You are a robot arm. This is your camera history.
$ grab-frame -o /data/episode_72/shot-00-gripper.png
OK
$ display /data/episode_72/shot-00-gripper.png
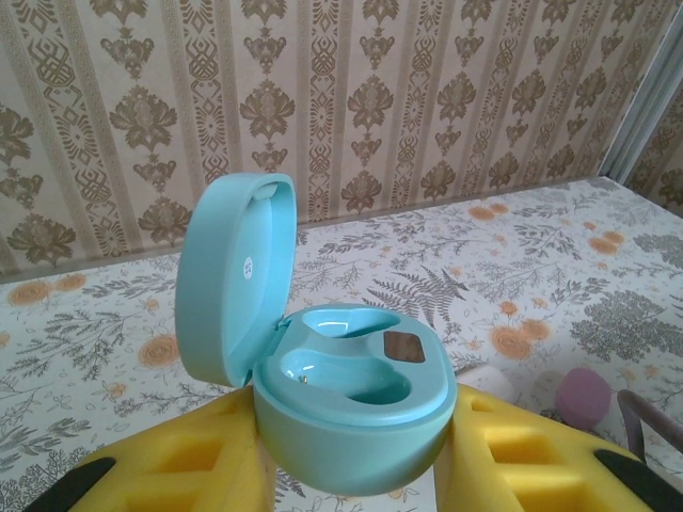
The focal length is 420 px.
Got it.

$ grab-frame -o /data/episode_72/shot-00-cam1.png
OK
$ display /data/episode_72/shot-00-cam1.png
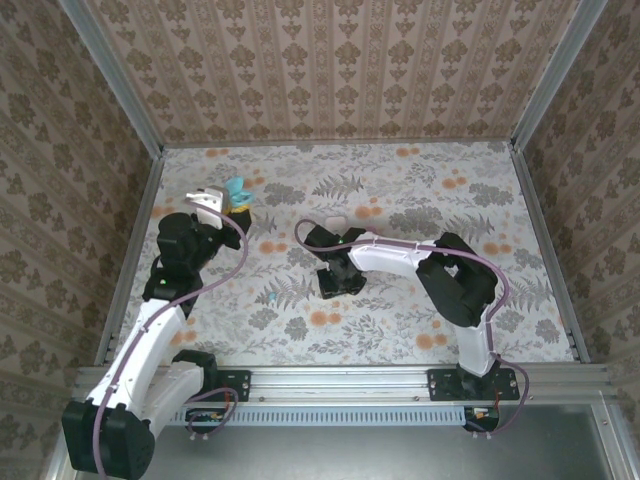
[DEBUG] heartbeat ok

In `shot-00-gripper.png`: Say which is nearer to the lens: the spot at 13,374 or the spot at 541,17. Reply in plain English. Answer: The spot at 13,374 sits closer.
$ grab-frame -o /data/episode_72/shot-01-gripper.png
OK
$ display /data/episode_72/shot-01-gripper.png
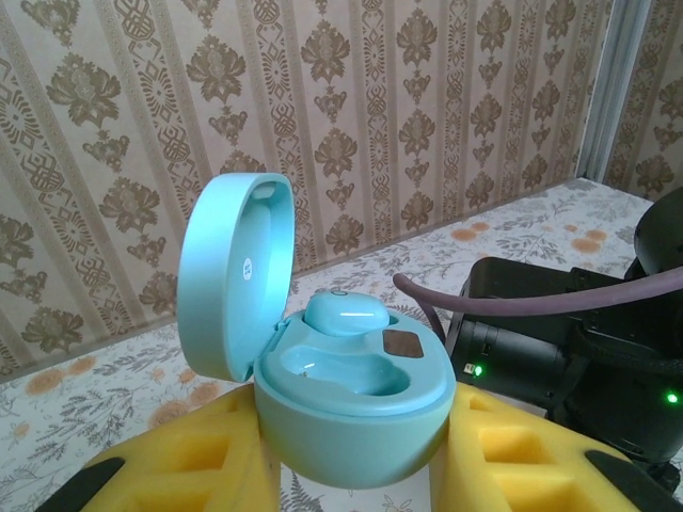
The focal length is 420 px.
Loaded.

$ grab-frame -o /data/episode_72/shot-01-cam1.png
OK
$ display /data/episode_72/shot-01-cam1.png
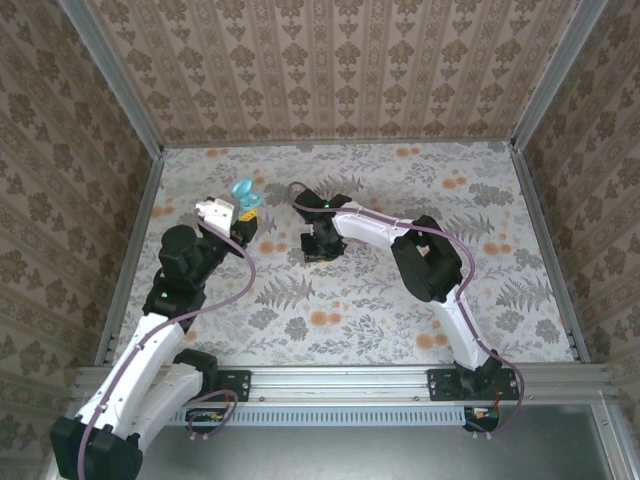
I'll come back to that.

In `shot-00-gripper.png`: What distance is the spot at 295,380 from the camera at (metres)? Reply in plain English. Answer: Close to 0.074 m.
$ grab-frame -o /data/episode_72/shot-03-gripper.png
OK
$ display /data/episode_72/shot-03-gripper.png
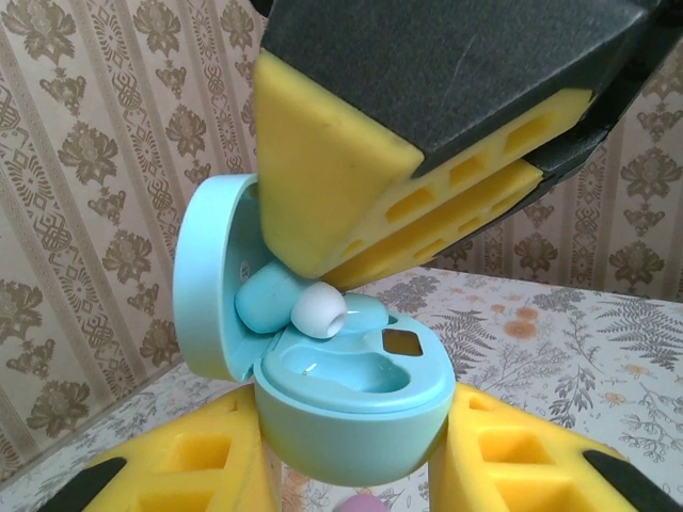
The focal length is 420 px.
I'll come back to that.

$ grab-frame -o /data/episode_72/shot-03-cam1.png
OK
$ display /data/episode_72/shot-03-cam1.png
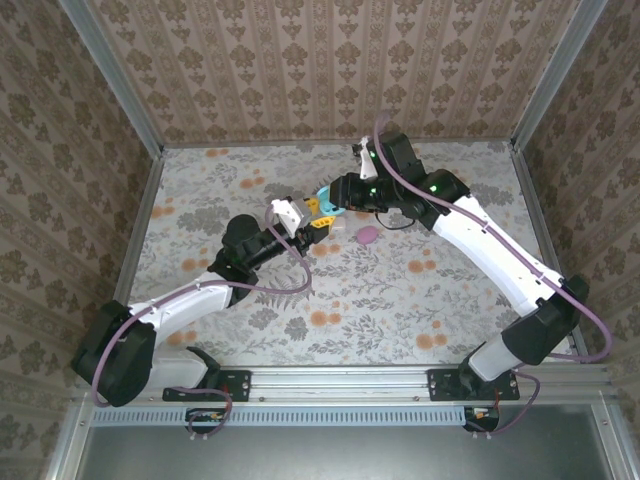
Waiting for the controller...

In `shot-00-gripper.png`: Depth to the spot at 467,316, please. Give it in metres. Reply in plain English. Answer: It's 0.484 m away.
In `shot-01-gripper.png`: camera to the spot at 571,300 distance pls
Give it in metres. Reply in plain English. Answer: Maybe 0.162 m.
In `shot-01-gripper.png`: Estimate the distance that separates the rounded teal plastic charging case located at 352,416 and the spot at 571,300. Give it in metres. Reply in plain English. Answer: roughly 0.131 m
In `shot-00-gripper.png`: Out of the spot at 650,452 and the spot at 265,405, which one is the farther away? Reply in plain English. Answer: The spot at 650,452 is farther.
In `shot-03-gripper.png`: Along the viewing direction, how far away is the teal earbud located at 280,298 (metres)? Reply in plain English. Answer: Somewhere near 0.085 m.
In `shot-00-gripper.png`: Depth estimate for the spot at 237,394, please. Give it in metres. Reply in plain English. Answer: Somewhere near 0.087 m.
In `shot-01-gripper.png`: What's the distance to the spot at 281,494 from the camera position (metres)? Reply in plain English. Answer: About 0.357 m.
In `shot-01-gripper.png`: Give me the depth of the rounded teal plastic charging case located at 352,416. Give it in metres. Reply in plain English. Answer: Roughly 0.065 m from the viewpoint.
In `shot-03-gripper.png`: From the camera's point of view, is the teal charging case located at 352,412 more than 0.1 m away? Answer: No.
